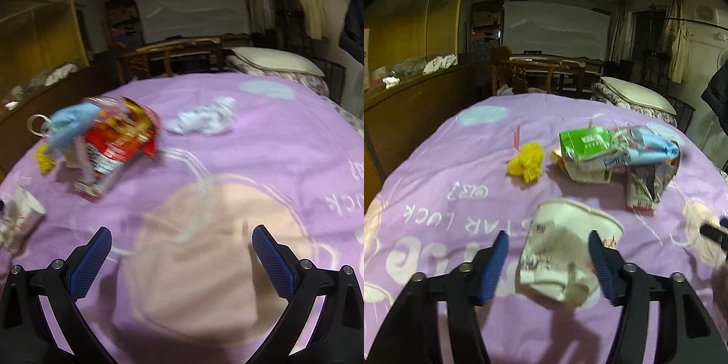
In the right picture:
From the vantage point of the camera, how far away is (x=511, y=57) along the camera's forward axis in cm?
135.3

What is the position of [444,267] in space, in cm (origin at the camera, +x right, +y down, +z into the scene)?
(-10.4, 8.5, 13.8)

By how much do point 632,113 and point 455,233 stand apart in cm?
68.6

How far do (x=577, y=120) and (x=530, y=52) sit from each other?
2602mm

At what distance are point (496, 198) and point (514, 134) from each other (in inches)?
7.09

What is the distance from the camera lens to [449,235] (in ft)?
0.549

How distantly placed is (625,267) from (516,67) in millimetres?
1118

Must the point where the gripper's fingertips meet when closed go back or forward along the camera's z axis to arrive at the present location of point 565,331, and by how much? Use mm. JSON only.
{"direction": "back", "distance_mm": 22}

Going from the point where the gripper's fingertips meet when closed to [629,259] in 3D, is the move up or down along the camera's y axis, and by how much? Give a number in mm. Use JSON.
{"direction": "down", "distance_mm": 42}

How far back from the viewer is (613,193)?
0.235 metres

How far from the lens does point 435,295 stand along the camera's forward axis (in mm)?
53

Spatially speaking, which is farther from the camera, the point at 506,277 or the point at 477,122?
the point at 477,122

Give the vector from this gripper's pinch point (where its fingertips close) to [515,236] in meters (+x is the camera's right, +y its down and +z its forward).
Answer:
(-0.036, 0.017, 0.049)

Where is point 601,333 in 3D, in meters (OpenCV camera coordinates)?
(0.049, 0.133, 0.102)

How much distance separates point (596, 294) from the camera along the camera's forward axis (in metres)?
0.132

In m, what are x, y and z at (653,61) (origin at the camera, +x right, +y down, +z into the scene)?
(1.327, -1.541, 1.445)

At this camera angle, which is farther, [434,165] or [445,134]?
[445,134]

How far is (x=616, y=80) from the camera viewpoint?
1.185m

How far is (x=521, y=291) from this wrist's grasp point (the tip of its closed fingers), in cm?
6.4

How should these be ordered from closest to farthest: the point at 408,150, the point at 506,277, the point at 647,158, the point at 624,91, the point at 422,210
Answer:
the point at 506,277 < the point at 647,158 < the point at 422,210 < the point at 408,150 < the point at 624,91

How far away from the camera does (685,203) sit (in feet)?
0.755

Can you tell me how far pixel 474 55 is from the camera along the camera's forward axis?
7.557 ft

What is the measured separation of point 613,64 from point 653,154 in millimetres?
3252

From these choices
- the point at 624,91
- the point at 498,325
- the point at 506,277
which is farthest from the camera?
the point at 624,91

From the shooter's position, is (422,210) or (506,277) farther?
(422,210)

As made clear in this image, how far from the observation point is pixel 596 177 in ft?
0.771

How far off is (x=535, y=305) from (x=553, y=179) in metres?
0.171
